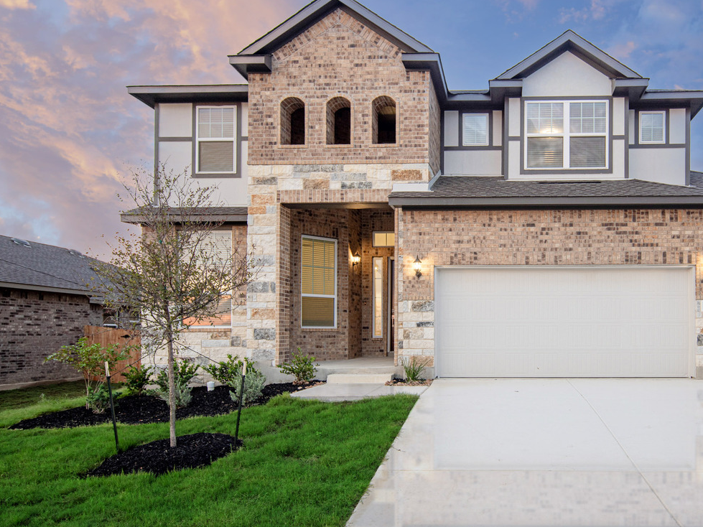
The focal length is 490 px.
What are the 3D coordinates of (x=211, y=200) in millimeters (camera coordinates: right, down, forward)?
(-3283, -1570, 12798)

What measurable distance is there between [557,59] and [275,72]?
6822 millimetres

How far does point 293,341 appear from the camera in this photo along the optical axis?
1211 cm

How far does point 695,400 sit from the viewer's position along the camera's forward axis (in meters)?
7.51

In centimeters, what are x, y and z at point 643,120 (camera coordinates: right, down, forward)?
(747, -367, 1135)

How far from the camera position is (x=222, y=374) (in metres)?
11.0

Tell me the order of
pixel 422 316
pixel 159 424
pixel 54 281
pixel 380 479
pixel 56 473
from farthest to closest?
1. pixel 54 281
2. pixel 422 316
3. pixel 159 424
4. pixel 56 473
5. pixel 380 479

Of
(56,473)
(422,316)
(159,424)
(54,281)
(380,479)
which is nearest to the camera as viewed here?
(380,479)

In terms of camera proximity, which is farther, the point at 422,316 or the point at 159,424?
the point at 422,316

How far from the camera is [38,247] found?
23885 millimetres

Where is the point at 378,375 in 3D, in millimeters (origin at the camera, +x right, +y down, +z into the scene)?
(659, 2359, 10695)

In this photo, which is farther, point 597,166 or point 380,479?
point 597,166

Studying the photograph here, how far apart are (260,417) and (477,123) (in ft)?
29.1

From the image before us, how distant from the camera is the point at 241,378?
26.5ft

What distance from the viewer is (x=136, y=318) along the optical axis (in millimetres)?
10494

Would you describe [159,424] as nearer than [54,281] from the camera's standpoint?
Yes

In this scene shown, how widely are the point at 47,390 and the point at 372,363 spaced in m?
9.56

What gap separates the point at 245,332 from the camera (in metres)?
11.9

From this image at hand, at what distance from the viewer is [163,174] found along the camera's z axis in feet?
41.0

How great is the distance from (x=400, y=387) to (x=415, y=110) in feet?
19.7

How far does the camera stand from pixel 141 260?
6.69 meters

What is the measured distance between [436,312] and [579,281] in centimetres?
321

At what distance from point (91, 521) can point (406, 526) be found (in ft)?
8.75
